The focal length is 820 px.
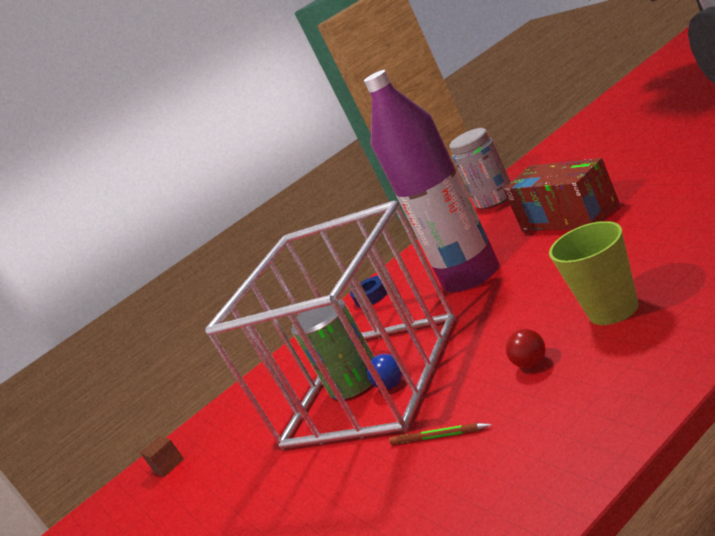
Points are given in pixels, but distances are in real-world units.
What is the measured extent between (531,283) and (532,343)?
0.653 feet

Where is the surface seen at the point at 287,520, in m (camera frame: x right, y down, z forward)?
(-0.074, 0.265, 0.860)

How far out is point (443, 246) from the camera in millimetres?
1102

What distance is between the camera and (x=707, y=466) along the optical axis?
1.880 metres

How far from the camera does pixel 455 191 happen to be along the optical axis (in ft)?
3.554

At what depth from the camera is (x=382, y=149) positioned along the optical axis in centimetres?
105.9

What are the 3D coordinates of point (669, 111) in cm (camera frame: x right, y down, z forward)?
(51.1, -25.7, 134.1)

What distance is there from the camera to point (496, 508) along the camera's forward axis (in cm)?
72.9

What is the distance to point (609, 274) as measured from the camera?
860 mm

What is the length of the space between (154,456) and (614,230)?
0.634 meters

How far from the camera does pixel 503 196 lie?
4.347 ft

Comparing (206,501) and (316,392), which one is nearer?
(206,501)

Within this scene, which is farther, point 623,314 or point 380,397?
point 380,397

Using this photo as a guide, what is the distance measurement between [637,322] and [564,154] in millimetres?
576

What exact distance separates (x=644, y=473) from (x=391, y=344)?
0.313 metres

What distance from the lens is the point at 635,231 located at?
104.6 centimetres

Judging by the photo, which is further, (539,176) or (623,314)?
(539,176)
